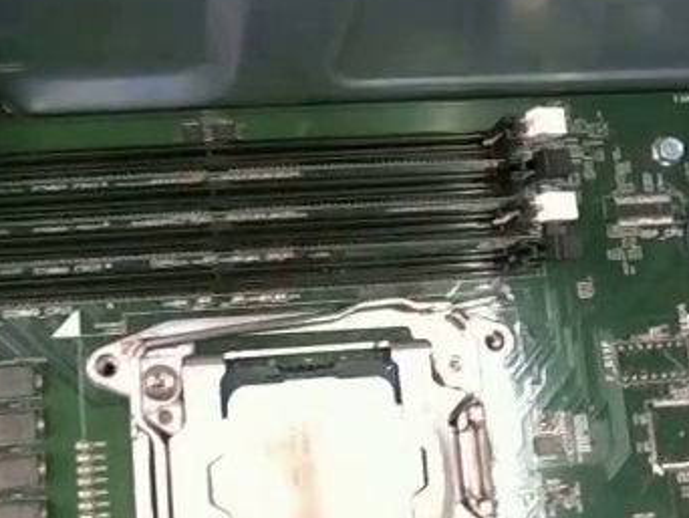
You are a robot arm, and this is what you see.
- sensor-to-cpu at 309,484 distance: 0.179 m
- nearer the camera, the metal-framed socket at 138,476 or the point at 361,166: the metal-framed socket at 138,476
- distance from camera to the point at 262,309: 0.191 m
